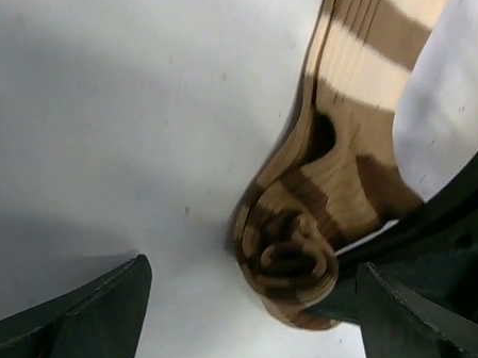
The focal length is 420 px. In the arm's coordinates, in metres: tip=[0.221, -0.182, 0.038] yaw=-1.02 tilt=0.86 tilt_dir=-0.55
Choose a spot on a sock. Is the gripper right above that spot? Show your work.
Sock: at (330, 185)
Spot straight below the gripper: (196, 234)
Error right in the picture: about 0.065 m
Error up in the picture: about 0.006 m
Picture right, in the arm's axes = (cos(yaw), sin(yaw)) = (cos(-1.02), sin(-1.02)) = (0.523, -0.852)
Picture up, in the arm's axes = (-sin(yaw), cos(yaw)) = (0.852, 0.523)
Move = error right * picture right + error up * picture up = 0.065 * (0.523, -0.852) + 0.006 * (0.852, 0.523) = (0.039, -0.052) m
Target = tip + move = (0.221, -0.182) + (0.039, -0.052) = (0.260, -0.234) m
Length of the move = sqrt(0.039^2 + (-0.052)^2) = 0.065 m
Lined up (within 0.02 m)? 0.065 >= 0.02, so no
